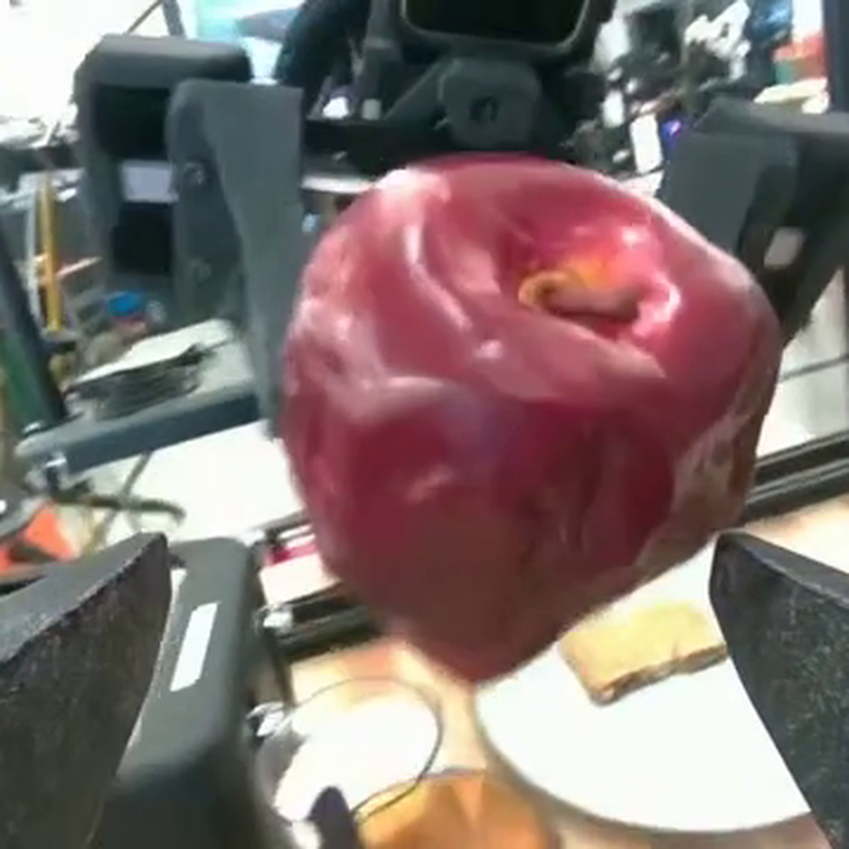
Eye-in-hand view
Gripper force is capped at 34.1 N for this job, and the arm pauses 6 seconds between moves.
Let me know whether the fruit @ column 531, row 425 exceeds 3 centimeters in width. Yes
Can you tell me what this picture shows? A shiny, dark red, apple-like object fills the middle of the view, with dark gripper fingers at the lower edges and a cluttered workspace behind it.
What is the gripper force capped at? The gripper force is capped at 34.1 N.
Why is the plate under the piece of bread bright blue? The plate is actually white, not blue.
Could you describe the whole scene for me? A large red object with a dimpled top is seen up close, above a light tabletop holding a white plate with a toast-like slice and some round containers. Dark robotic equipment surrounds it, and the background is a bright, blurry, cluttered room.
